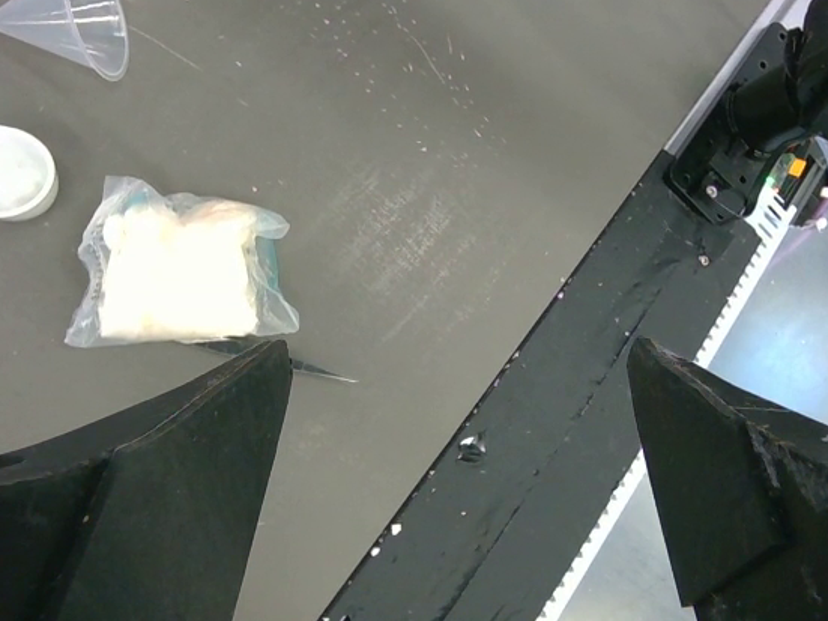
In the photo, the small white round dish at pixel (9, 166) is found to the left of the gripper.
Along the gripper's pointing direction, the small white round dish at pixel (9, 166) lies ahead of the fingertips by 13.9 cm.
